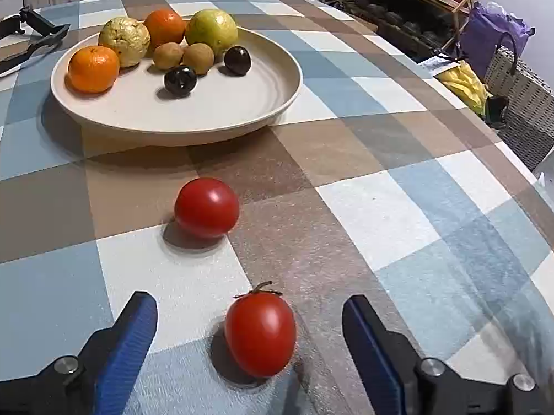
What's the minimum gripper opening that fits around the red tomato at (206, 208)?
3.1 centimeters.

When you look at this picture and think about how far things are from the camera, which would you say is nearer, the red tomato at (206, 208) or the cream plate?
The red tomato.

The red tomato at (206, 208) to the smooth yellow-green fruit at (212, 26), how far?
19.4 centimeters.

